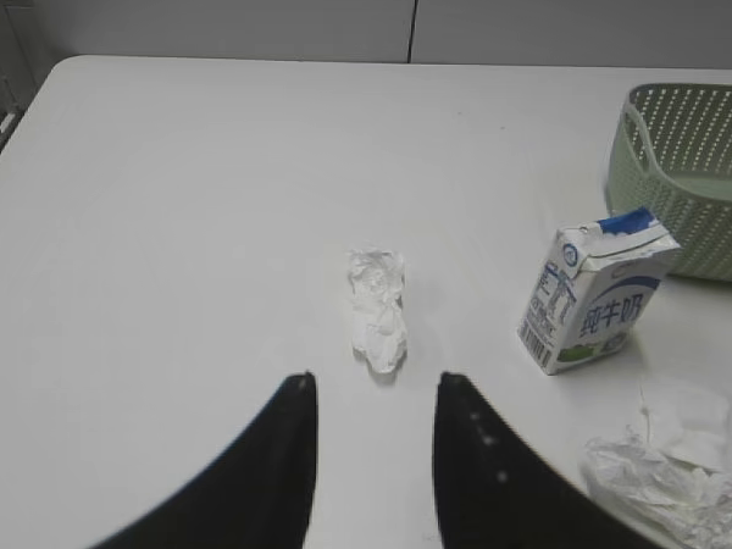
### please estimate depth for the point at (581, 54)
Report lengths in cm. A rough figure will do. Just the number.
66

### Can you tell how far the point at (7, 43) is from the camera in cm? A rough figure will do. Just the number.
62

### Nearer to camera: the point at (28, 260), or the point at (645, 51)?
point at (28, 260)

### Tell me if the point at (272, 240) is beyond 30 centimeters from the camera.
Yes

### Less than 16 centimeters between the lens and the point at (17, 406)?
No

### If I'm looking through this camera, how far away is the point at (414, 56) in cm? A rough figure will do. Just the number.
64

